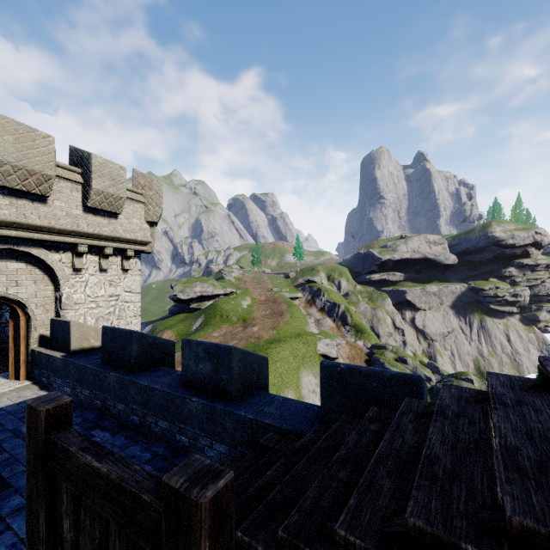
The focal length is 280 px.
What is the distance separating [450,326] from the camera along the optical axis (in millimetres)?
64438

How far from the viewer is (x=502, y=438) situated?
1.43 metres

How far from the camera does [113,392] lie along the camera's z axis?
6328mm

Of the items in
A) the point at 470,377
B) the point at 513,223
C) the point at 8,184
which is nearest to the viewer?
the point at 8,184

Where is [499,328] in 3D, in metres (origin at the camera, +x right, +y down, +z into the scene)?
(52.56, 12.56, 64.31)

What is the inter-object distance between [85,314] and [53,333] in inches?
65.8

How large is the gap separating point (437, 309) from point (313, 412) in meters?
73.4

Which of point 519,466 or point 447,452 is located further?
point 447,452

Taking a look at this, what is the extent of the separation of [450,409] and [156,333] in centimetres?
5598

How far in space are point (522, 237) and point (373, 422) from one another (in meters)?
84.5

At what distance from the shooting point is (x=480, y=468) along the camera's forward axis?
1.46 meters

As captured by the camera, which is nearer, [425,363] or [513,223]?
[425,363]

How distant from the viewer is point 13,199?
7.77m

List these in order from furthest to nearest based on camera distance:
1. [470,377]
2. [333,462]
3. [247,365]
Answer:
1. [470,377]
2. [247,365]
3. [333,462]

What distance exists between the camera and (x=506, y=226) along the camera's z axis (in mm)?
67250

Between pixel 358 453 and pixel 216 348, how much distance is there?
11.1 feet

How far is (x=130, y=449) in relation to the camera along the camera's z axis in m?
5.21

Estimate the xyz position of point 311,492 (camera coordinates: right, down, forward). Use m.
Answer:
(0.24, 1.44, 1.82)

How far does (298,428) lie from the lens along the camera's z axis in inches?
159

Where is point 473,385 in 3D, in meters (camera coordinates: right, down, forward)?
(23.14, 12.90, 32.12)

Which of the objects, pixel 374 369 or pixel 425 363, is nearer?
pixel 374 369

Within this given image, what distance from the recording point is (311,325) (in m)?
47.3

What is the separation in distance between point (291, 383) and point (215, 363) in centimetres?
2938
